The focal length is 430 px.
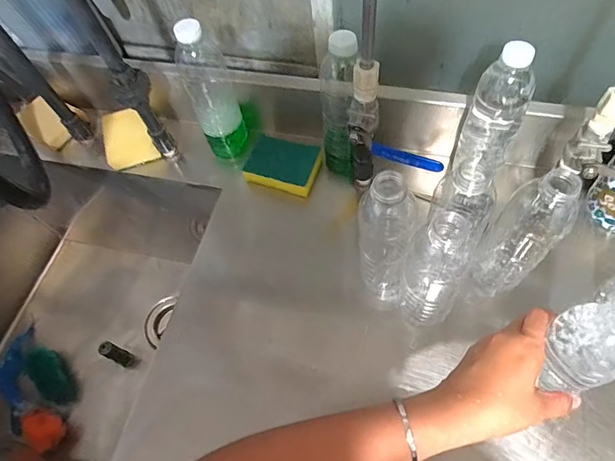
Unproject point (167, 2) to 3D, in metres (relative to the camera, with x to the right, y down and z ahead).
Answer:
(-0.225, -0.365, 0.697)

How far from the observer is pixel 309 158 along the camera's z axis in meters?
0.621

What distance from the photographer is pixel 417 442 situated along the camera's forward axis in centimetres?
32.3

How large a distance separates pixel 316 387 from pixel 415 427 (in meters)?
0.197

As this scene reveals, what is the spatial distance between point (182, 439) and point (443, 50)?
1.981 feet

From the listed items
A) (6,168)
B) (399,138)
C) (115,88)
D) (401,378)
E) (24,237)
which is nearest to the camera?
(401,378)

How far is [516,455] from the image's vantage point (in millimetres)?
447

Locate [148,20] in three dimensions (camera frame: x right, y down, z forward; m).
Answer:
(-0.275, -0.364, 0.752)

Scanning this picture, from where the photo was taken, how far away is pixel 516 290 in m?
0.537

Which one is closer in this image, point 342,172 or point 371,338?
point 371,338

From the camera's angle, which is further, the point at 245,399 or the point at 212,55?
the point at 212,55

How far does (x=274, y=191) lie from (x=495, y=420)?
16.43 inches

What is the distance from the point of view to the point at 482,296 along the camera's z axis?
55.9 centimetres

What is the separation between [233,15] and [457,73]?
0.357 metres

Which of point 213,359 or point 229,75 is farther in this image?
point 229,75

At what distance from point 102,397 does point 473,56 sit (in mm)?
1041

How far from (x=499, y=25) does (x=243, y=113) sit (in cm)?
38.0

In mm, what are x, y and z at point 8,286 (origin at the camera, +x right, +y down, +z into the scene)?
(-719, 134, 1061)

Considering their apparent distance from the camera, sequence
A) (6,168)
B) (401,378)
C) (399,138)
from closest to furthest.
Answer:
(401,378) → (399,138) → (6,168)

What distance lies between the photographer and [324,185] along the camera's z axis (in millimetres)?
633

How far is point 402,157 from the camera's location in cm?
47.9

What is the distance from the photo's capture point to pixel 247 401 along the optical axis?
501mm

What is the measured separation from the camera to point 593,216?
0.556 metres
